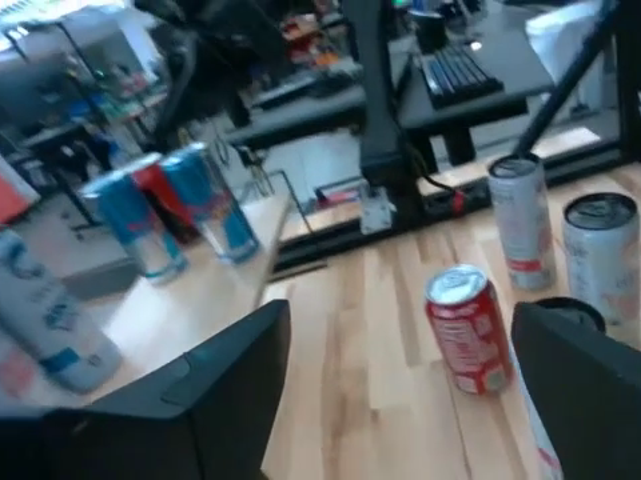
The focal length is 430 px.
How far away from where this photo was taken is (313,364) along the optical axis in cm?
54.2

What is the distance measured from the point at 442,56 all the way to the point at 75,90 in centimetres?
361.8

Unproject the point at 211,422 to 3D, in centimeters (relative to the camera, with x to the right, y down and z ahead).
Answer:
(-1.6, 2.7, 6.4)

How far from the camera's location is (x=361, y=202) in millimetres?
816

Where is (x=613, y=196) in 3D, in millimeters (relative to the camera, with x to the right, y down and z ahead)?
(243, -36, 335)

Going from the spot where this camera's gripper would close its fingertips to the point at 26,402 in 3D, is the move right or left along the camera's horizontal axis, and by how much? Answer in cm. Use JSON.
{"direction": "left", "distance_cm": 24.5}

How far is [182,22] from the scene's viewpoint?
15.09 inches

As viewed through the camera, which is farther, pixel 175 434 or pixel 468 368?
pixel 468 368

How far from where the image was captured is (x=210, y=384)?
0.065 m

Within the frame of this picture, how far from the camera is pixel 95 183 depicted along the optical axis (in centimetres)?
51.0

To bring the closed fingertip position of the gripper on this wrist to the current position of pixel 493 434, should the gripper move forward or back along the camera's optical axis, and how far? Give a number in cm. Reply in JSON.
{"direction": "forward", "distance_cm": 26.4}

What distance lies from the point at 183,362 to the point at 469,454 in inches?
14.65

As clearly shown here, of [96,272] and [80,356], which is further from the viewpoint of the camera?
[96,272]

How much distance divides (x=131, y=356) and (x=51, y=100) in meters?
4.147

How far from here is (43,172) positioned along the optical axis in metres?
3.861

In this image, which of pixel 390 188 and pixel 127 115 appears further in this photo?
pixel 127 115

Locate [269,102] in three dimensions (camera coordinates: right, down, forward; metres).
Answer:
(-0.140, -0.386, 1.230)

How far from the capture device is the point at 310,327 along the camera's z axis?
60.5cm

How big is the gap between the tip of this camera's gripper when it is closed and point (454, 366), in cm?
31.9

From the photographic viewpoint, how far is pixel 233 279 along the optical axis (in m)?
0.491

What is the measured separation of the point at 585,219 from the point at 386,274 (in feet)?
1.102

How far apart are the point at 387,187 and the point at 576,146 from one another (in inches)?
13.67

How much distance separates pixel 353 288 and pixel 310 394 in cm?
18.4

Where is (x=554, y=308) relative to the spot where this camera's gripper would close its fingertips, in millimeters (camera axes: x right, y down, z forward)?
(136, 26, 166)

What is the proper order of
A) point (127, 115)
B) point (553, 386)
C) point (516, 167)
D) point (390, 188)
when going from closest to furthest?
point (553, 386), point (516, 167), point (390, 188), point (127, 115)

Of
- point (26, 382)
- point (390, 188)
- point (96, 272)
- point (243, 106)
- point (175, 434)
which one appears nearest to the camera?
point (175, 434)

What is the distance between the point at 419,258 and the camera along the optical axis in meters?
0.636
